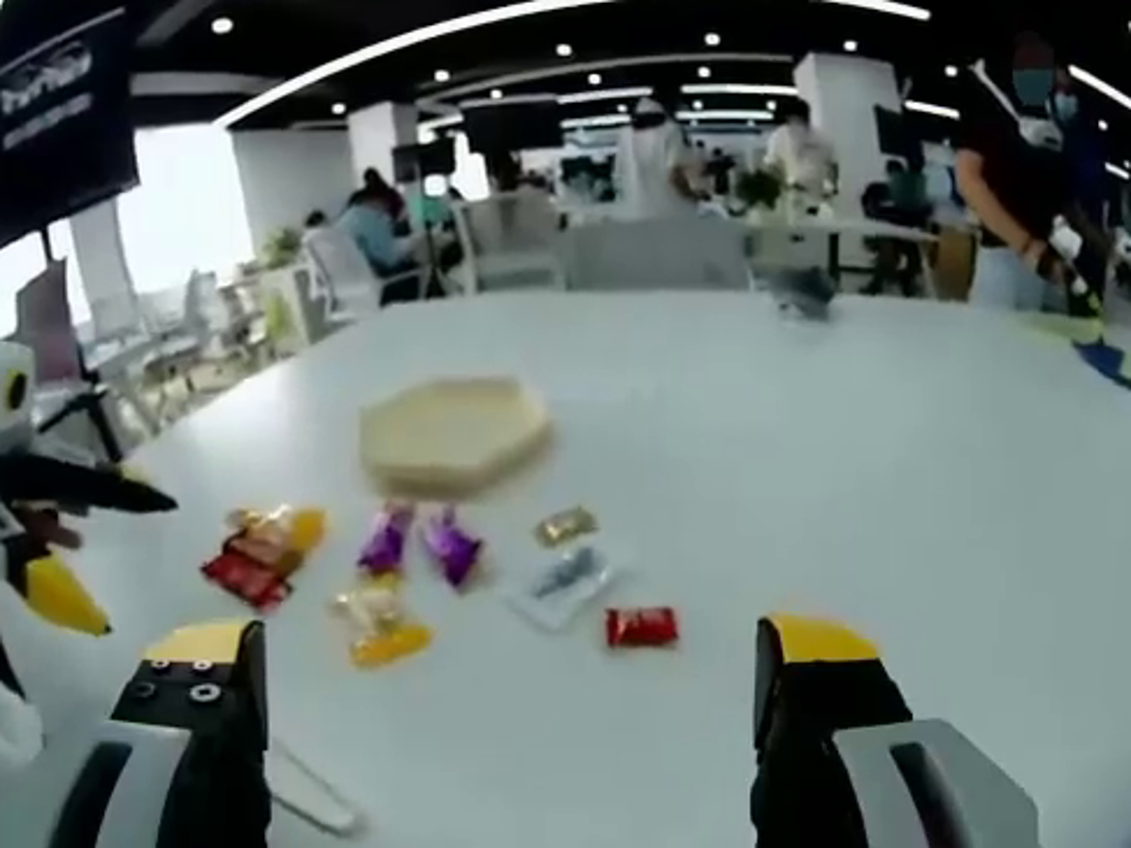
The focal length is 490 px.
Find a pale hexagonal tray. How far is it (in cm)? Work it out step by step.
Pixel: (444, 437)
Endpoints: (360, 442), (548, 432)
Apparent span = √((548 - 360)² + (442 - 432)²) = 188 px
Physical span ≈ 19.7 cm
Depth = focal length · physical span / apparent span = 490 · 19.7 / 188 = 51.3 cm
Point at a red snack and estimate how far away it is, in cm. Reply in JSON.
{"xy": [630, 623], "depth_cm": 25.8}
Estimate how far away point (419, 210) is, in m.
3.884
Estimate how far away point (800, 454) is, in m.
0.405
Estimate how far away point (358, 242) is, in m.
2.398
